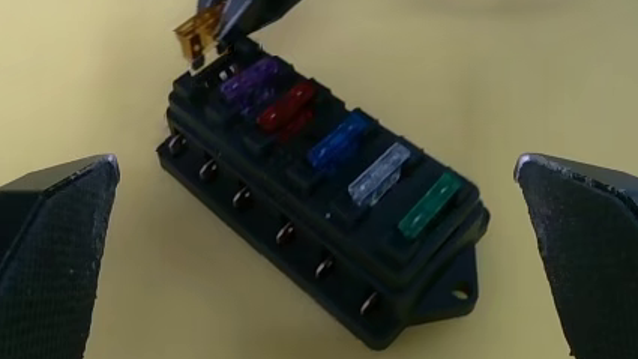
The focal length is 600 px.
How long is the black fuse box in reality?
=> ~10.1 centimetres
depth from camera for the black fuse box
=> ~14.3 centimetres
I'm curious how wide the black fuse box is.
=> ~4.8 centimetres
